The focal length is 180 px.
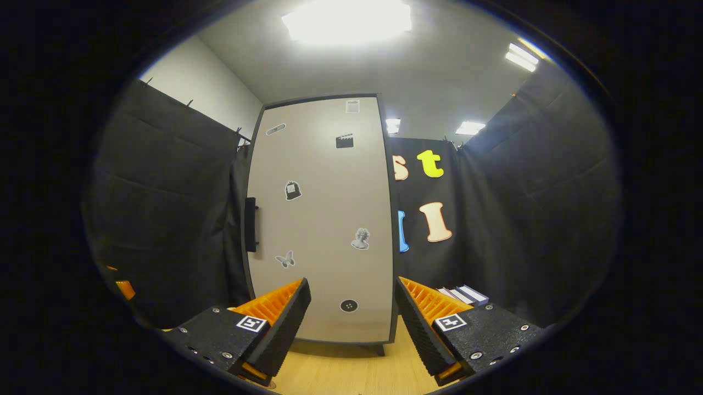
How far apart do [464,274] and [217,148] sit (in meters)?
2.22

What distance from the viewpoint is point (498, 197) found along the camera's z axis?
0.72 metres

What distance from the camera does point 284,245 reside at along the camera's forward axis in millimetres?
437

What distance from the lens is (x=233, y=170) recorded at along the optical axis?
123.3cm

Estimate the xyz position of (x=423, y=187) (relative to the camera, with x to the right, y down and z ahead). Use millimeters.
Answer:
(491, -107, 1154)

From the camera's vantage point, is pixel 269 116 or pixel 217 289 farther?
pixel 217 289

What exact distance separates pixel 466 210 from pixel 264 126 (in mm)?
1182

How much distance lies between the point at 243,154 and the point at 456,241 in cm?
184.6

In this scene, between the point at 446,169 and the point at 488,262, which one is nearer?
the point at 488,262

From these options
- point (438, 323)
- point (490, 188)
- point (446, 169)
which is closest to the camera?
point (438, 323)

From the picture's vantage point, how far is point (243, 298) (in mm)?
1002

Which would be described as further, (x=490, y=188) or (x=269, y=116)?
(x=490, y=188)

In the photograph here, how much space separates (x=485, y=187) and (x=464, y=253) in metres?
0.48

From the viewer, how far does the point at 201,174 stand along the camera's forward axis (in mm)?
1010

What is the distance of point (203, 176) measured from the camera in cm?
102.6

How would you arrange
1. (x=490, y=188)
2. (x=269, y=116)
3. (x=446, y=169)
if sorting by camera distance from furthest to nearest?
(x=446, y=169) > (x=490, y=188) > (x=269, y=116)

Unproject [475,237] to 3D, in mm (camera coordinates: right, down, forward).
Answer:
(720, 241, 836)

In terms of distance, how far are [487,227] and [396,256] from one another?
0.78 m

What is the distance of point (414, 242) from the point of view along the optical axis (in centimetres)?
104.7

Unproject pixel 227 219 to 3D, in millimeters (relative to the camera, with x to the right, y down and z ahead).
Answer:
(-964, 154, 1112)

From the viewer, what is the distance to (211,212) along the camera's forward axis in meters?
1.05

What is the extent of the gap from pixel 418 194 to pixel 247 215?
102.9cm

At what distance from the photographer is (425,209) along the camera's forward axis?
3.619 ft
